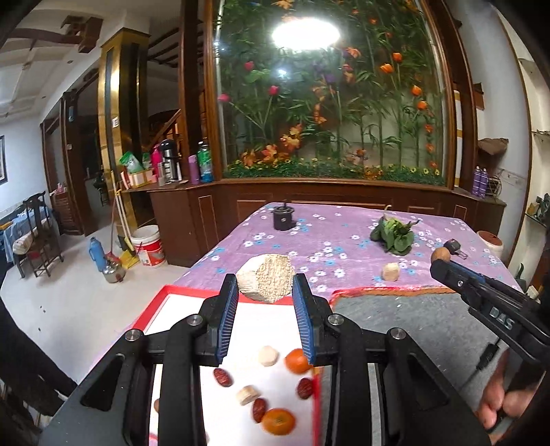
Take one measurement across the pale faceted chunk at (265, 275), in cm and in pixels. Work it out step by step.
Real size ~ 2.7 cm
Edges: (265, 254), (265, 302)
Size in the image = 302 - 254 = 48 px
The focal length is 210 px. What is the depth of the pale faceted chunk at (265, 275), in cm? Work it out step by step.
Distance = focal length * real size / size in the image = 210 * 2.7 / 48 = 11.8 cm
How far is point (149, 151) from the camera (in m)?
1.895
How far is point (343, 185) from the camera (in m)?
1.342
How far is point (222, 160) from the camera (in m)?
1.579
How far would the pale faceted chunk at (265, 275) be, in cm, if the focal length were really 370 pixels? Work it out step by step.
Distance = focal length * real size / size in the image = 370 * 2.7 / 48 = 20.8 cm
